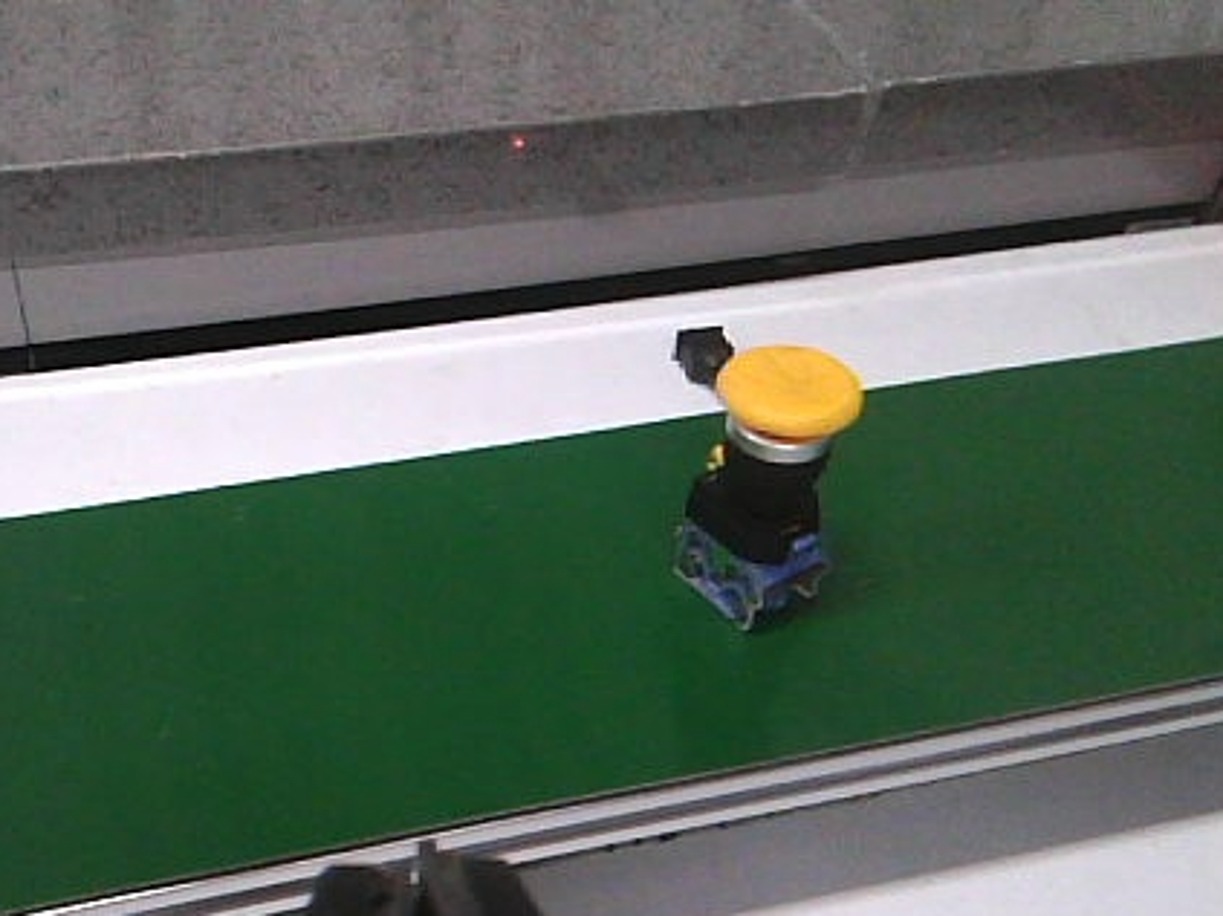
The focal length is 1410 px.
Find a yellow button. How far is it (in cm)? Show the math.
Location: (787, 391)
Endpoints: (721, 392), (863, 392)
Span in the image = 863 - 721 = 142 px
Physical span ≈ 3.6 cm
Depth = focal length * physical span / span in the image = 1410 * 3.6 / 142 = 35.7 cm
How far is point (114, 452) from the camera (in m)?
0.581
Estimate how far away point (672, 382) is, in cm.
62.1
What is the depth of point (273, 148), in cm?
56.5
